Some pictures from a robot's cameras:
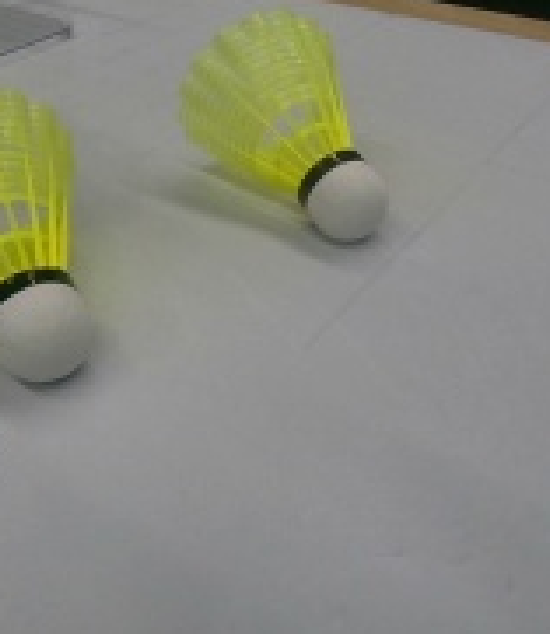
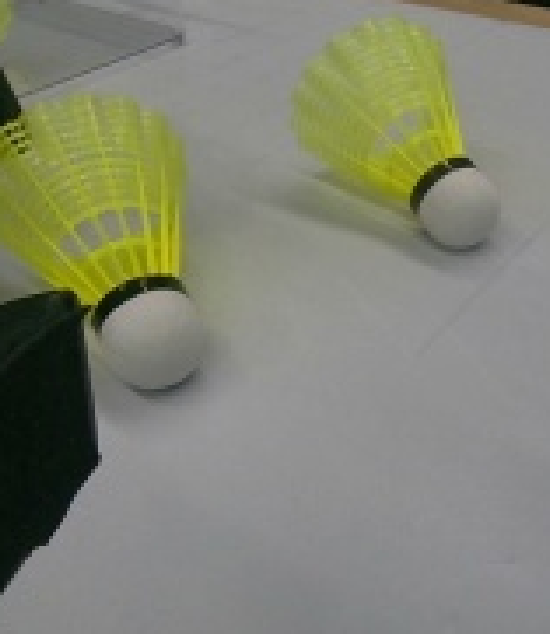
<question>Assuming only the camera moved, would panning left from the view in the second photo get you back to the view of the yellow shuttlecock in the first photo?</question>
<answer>No.</answer>
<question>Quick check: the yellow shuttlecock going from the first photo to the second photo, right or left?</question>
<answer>Right.</answer>
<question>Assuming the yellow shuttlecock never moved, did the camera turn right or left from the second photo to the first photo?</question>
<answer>Right.</answer>
